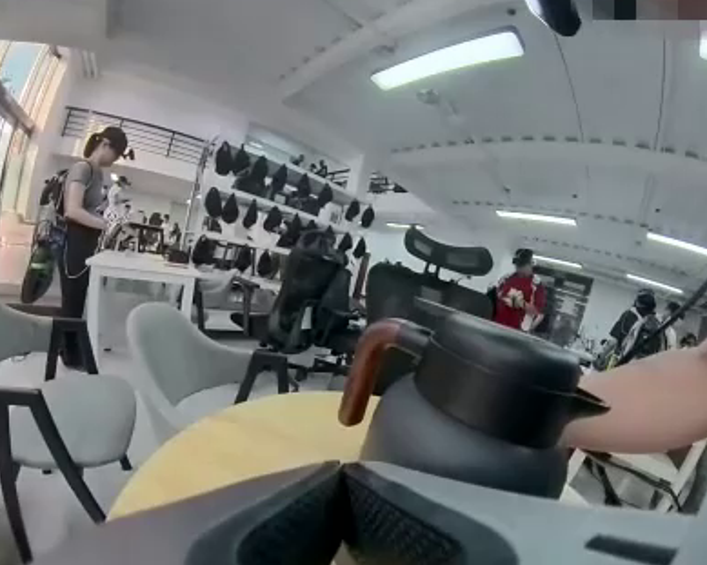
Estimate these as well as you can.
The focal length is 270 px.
Q: Range to the spot at [242, 326] in mm?
A: around 1815 mm
Q: Checking: how far is the spot at [106, 420] from the spot at [208, 306] in mm?
A: around 1213 mm
Q: The spot at [99, 284] is less than 700 mm from camera, true? (yes/no)
A: no
Q: distance from camera to the spot at [106, 420] in mm?
A: around 509 mm
Q: What is the distance between the camera and the spot at [286, 440] in mm?
A: around 307 mm
Q: How much distance separates the camera from the spot at [342, 402] in mm?
A: around 235 mm
